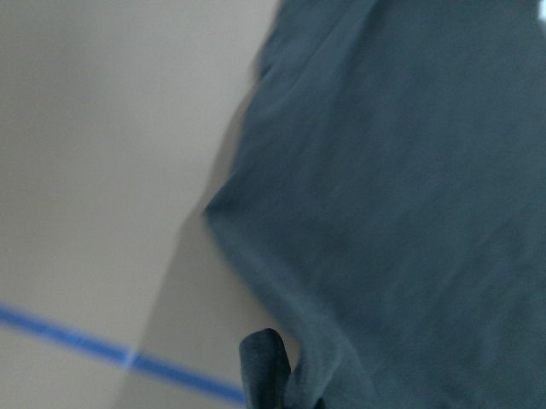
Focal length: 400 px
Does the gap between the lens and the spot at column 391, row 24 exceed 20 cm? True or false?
True.

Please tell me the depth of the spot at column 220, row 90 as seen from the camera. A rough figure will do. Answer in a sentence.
Its depth is about 25 cm.

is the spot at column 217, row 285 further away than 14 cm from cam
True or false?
True.

